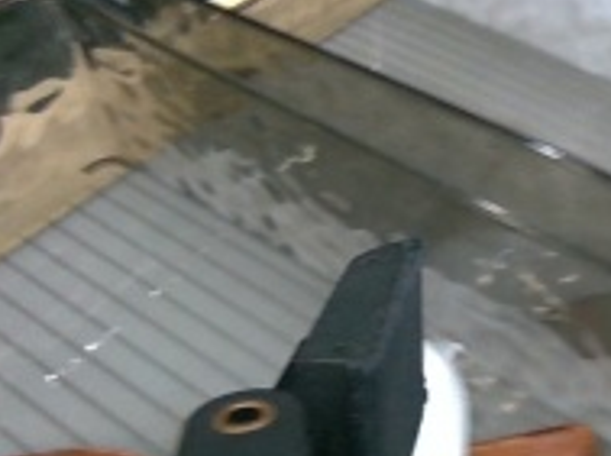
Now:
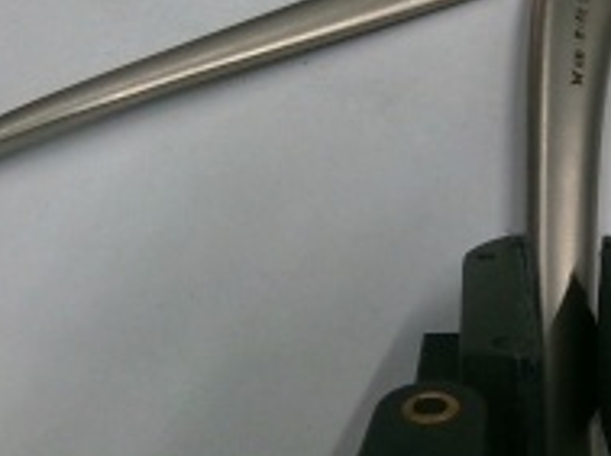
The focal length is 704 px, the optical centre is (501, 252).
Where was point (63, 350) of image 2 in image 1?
out of view
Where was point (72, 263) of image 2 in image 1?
out of view
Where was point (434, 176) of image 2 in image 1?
out of view
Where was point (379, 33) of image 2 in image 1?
out of view
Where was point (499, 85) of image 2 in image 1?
out of view
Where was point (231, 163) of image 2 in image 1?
out of view
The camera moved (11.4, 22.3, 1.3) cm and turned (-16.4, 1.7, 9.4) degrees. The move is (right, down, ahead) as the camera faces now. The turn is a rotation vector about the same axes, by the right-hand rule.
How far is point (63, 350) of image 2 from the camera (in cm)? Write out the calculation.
Same point in image 1: out of view, so can't triangulate
Depth ~ 11.0 cm
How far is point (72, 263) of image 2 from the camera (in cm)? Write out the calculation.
Same point in image 1: out of view, so can't triangulate
Depth ~ 11.6 cm
